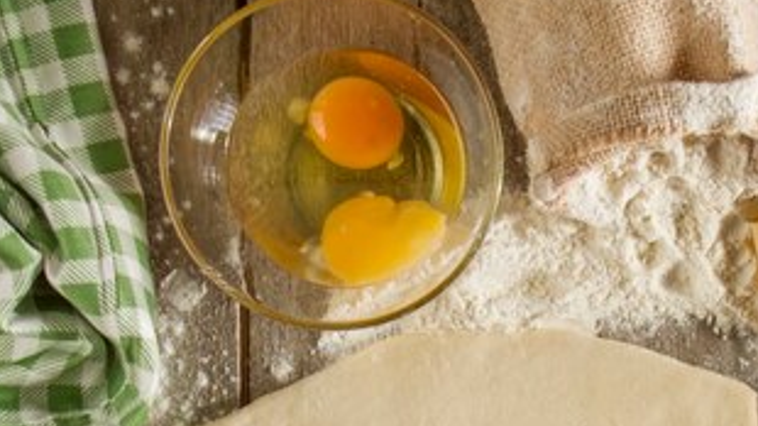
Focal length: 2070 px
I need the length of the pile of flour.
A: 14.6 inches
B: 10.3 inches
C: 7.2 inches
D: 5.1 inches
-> C
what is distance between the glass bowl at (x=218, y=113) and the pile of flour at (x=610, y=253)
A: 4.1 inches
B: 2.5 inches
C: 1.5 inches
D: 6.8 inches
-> D
